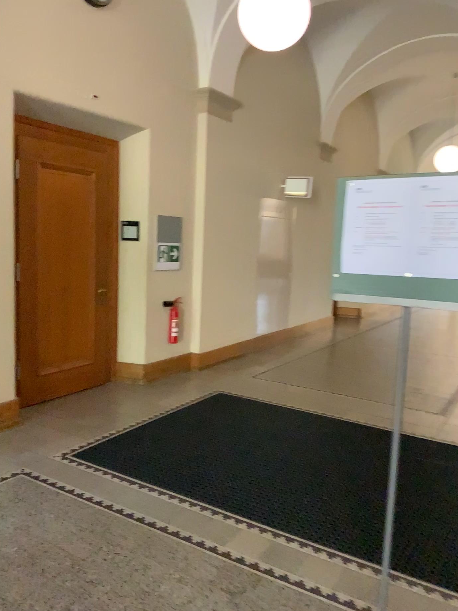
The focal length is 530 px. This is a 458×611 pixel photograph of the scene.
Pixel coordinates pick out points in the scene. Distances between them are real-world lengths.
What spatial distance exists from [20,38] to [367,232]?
140 inches

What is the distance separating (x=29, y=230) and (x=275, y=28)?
254 cm

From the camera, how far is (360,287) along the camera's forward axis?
66.3 inches

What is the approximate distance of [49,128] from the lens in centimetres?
466

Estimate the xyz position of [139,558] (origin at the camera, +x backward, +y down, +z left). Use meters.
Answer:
(-2.66, 1.26, 0.45)

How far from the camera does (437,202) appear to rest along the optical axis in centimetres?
154

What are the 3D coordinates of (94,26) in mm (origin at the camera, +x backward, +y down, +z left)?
(-4593, -2431, 1170)

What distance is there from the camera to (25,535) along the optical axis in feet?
9.18

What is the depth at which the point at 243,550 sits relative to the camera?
2768 mm

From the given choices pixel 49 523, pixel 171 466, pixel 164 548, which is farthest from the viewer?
pixel 171 466

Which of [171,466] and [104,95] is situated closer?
[171,466]

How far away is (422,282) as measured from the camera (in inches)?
62.3

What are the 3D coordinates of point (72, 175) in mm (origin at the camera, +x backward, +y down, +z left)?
(-4964, -1222, 1471)

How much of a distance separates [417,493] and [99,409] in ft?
9.18

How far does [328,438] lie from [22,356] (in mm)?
2657

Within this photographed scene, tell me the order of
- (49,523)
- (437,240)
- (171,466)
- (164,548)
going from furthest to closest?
(171,466) > (49,523) > (164,548) > (437,240)

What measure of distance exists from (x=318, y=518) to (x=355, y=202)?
2.13 m

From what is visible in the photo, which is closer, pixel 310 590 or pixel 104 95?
pixel 310 590

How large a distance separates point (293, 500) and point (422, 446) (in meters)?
1.58

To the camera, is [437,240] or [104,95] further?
[104,95]

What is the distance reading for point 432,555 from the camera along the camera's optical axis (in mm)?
2799

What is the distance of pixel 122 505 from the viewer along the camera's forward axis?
3.16m

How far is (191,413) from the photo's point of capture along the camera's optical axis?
4807 mm
